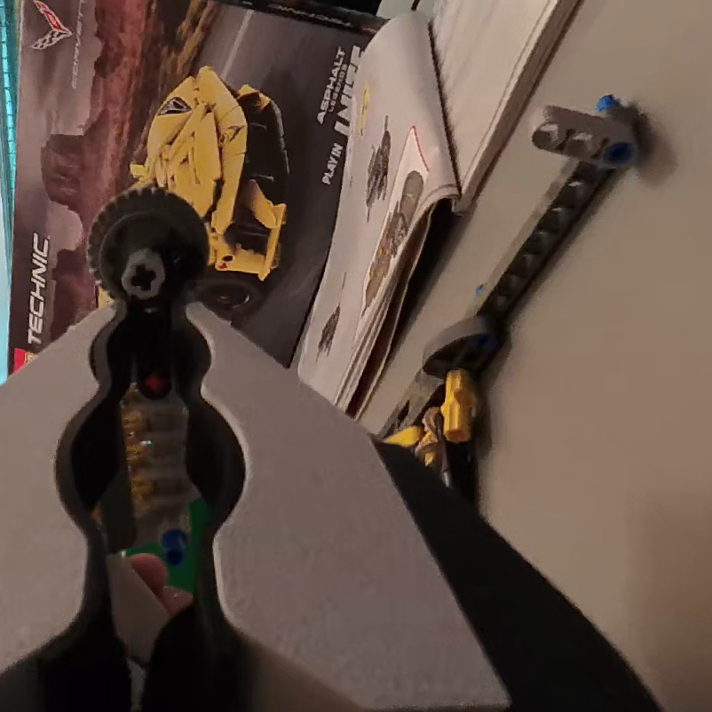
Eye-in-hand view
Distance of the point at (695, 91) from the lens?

177 millimeters

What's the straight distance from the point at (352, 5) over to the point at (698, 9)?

1899 millimeters

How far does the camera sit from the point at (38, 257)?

573 millimeters

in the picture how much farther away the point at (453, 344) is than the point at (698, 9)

47 millimeters

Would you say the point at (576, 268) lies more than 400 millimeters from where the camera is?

no

